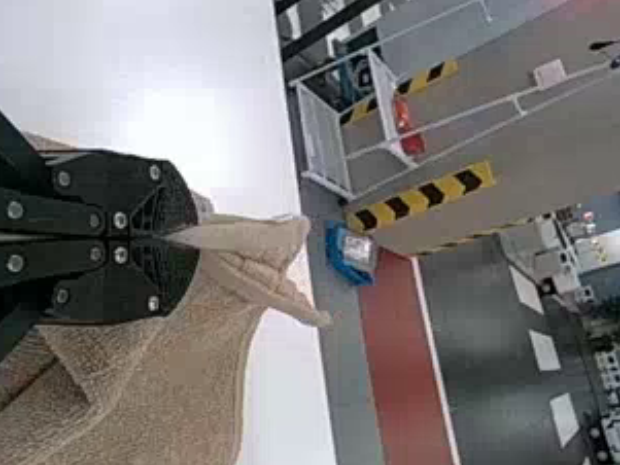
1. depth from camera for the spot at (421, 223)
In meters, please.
From where the picture was taken, the spot at (421, 223) is about 2.380 meters away.
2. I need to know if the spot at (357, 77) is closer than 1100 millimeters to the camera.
no
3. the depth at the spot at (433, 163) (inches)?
The spot at (433, 163) has a depth from the camera of 83.9 inches.
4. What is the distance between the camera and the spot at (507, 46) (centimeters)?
The spot at (507, 46) appears at a camera distance of 206.0 centimeters.
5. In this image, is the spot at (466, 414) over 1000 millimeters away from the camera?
yes
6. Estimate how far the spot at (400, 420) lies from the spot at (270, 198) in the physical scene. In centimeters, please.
The actual distance between the spot at (270, 198) and the spot at (400, 420) is close to 213.7 centimeters.
